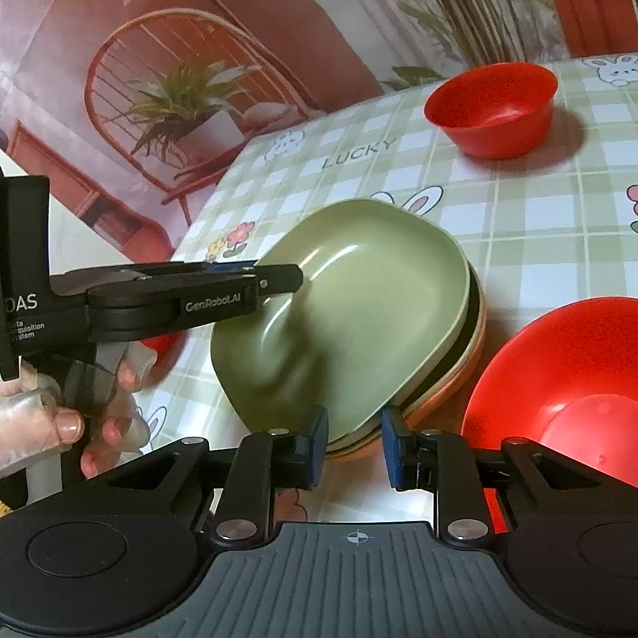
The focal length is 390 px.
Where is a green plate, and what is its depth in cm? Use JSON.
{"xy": [375, 313], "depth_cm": 21.4}
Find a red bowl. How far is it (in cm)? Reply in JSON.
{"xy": [495, 109], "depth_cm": 31.1}
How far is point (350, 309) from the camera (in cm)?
22.5
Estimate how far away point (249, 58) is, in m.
0.485
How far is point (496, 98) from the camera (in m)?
0.304
